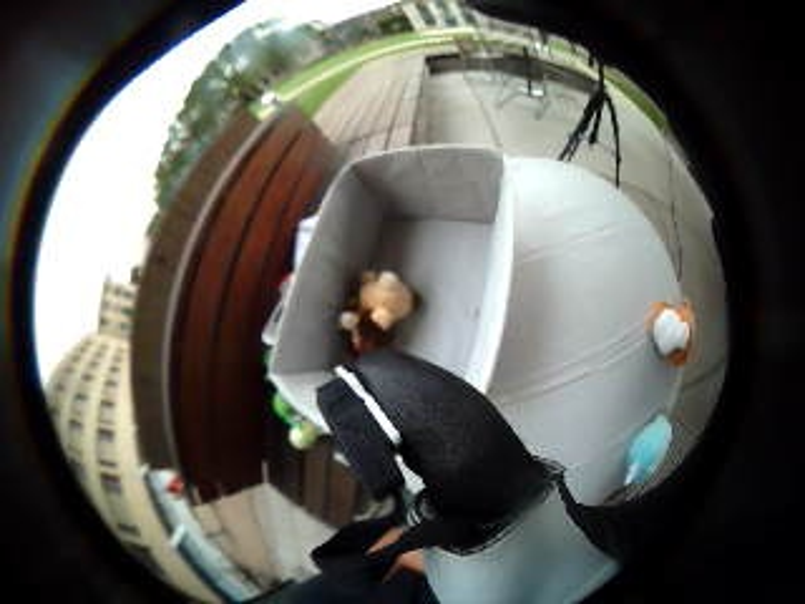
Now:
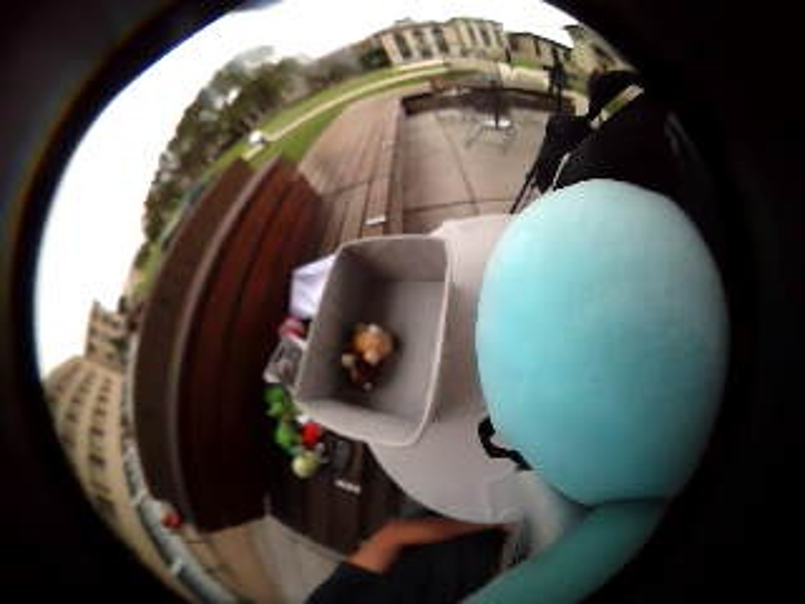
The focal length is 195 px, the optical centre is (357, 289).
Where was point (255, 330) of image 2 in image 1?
[255, 288]
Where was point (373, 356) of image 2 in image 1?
[384, 316]
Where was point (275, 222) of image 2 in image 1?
[281, 172]
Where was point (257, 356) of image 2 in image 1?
[256, 316]
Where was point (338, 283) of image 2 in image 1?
[340, 215]
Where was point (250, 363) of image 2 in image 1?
[248, 324]
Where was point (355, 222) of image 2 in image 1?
hidden
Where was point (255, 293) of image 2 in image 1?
[256, 247]
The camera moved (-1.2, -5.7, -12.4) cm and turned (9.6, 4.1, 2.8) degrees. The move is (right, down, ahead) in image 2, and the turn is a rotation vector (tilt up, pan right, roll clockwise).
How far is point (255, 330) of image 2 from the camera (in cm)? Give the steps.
Match in image 1: (255, 288)
Lens distortion: too large to triangulate
Depth ≈ 95.1 cm
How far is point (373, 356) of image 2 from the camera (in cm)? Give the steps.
Match in image 1: (384, 316)
Lens distortion: small
Without the rotation = (384, 316) rotated by (-9.6, -4.1, -2.8) degrees = (373, 349)
Parallax in y = 349 - 356 = -7 px, too small to triangulate
Depth ≈ 42.4 cm
